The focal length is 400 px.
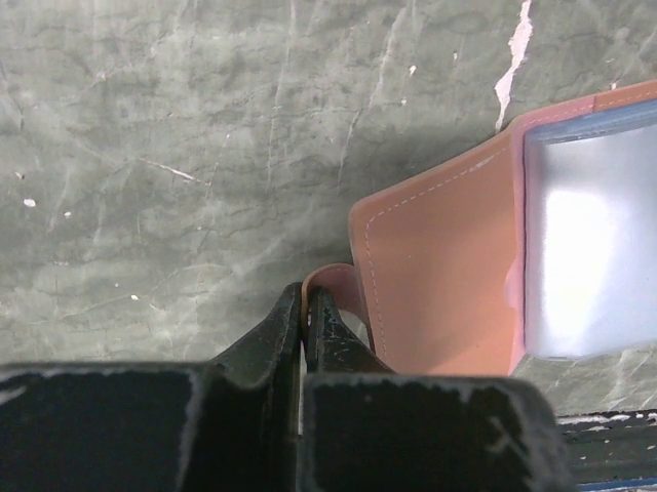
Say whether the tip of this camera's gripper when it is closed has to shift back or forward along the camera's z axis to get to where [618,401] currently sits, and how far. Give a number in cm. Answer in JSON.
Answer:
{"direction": "forward", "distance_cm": 5.8}

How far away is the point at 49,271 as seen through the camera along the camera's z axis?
0.447ft

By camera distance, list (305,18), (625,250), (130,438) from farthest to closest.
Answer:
1. (625,250)
2. (305,18)
3. (130,438)

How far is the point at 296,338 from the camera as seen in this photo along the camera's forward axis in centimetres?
9.7

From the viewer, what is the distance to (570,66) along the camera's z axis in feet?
0.409

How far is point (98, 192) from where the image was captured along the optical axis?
0.412ft

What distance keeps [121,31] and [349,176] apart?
0.250 feet

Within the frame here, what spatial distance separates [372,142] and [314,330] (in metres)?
0.064

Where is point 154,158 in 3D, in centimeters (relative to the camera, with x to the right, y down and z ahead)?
(-5.3, -2.8, 12.3)

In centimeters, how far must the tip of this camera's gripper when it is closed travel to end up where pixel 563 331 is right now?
9.2

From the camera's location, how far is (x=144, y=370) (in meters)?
0.034

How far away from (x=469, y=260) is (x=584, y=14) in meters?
0.081

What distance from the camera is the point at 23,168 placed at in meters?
0.120

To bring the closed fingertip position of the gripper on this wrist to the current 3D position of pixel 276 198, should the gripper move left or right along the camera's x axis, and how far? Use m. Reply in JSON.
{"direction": "left", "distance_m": 0.018}

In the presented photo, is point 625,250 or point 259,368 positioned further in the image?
point 625,250

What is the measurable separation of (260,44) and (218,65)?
0.043 ft

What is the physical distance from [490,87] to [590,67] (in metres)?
0.033

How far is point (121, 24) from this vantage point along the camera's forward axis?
10.6 cm

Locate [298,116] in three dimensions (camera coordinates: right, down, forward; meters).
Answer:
(-0.009, -0.040, 0.122)

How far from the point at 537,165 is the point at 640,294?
2.70 inches

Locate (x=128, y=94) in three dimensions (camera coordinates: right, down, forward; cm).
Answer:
(-5.7, -4.4, 11.4)

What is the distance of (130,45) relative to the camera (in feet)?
0.355

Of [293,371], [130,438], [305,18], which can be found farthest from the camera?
[305,18]

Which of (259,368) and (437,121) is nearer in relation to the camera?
(259,368)

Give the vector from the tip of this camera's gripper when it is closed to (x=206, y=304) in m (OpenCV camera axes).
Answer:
(-0.046, 0.002, 0.001)

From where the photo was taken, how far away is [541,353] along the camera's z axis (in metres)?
0.162
